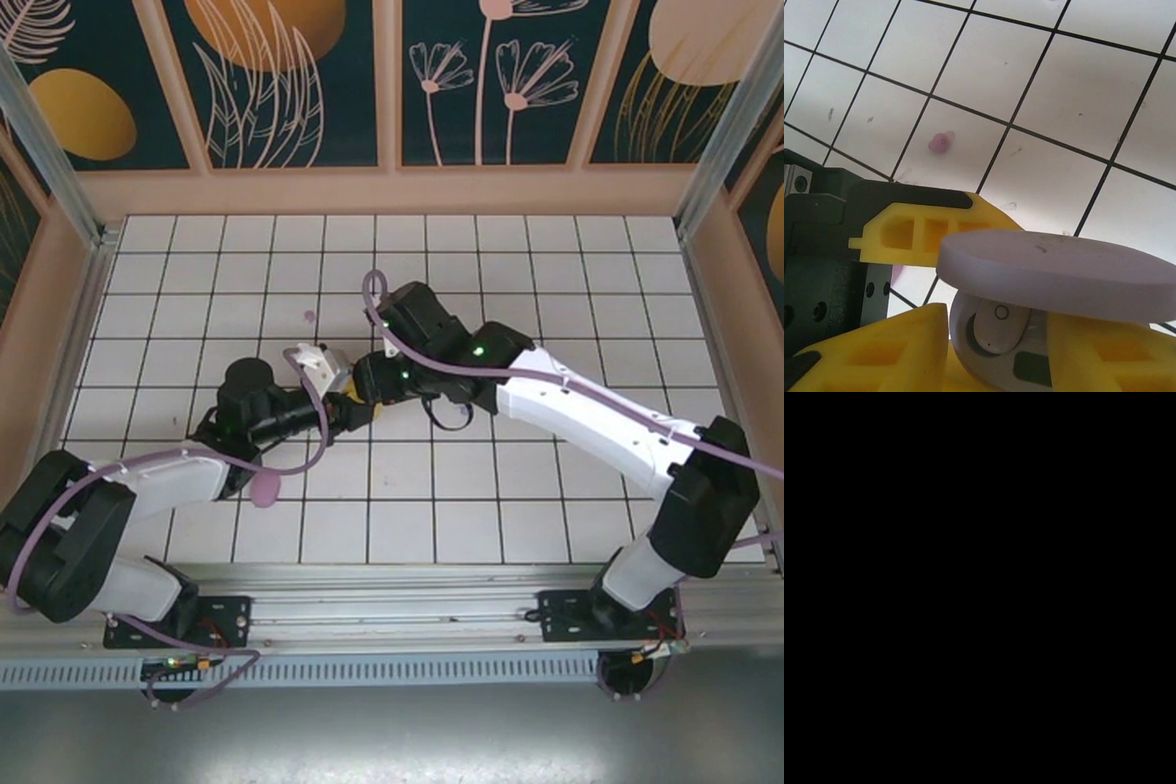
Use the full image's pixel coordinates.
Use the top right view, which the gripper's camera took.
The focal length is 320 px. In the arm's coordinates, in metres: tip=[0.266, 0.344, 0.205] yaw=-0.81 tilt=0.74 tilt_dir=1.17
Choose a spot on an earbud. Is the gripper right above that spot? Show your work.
Earbud: pixel (1001, 327)
Going straight down, the gripper lands at: (997, 318)
Gap right in the picture ≈ 0.001 m
Gap up in the picture ≈ -0.003 m
Picture right, in the arm's axes = (cos(yaw), sin(yaw)) = (cos(-0.81), sin(-0.81)) = (0.689, -0.724)
Picture up, in the arm's axes = (-sin(yaw), cos(yaw)) = (0.724, 0.689)
Move = gap right × picture right + gap up × picture up = 0.001 × (0.689, -0.724) + (-0.003) × (0.724, 0.689) = (-0.001, -0.003) m
Target = tip + move = (0.266, 0.344) + (-0.001, -0.003) = (0.265, 0.341) m
Length of the move = √((-0.001)² + (-0.003)²) = 0.003 m
Lined up (within 0.02 m)? 0.003 < 0.02, so yes
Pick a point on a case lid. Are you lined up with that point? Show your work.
Case lid: pixel (1060, 273)
Going straight down, the gripper lands at: (997, 318)
Gap right in the picture ≈ 0.023 m
Gap up in the picture ≈ 0.013 m
Picture right, in the arm's axes = (cos(yaw), sin(yaw)) = (cos(-0.81), sin(-0.81)) = (0.689, -0.724)
Picture up, in the arm's axes = (-sin(yaw), cos(yaw)) = (0.724, 0.689)
Move = gap right × picture right + gap up × picture up = 0.023 × (0.689, -0.724) + 0.013 × (0.724, 0.689) = (0.025, -0.008) m
Target = tip + move = (0.266, 0.344) + (0.025, -0.008) = (0.291, 0.336) m
Length of the move = √(0.025² + (-0.008)²) = 0.026 m
Lined up (within 0.02 m)? 0.026 ≥ 0.02, so no
